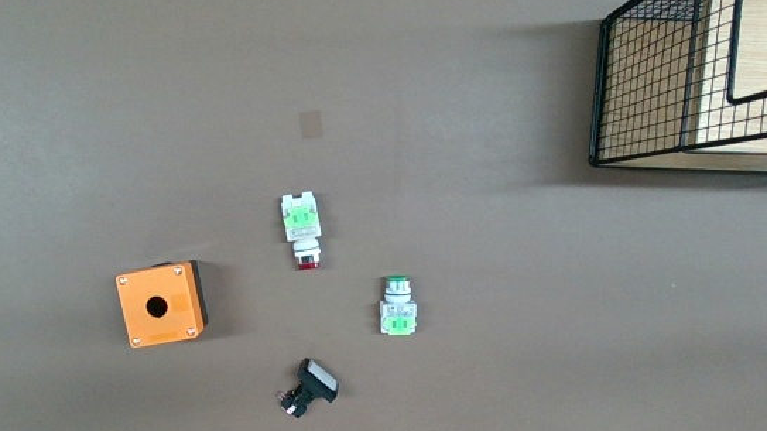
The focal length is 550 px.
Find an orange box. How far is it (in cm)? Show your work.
Pixel: (163, 304)
Opposite edges: (123, 312), (202, 296)
Span in the image = sqrt((202 - 123)**2 + (312 - 296)**2) = 81 px
Actual span ~ 8.0 cm
Distance = focal length * actual span / span in the image = 550 * 8.0 / 81 = 54.3 cm
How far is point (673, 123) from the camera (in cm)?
49.5
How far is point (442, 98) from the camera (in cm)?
59.6
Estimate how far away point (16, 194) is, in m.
0.597
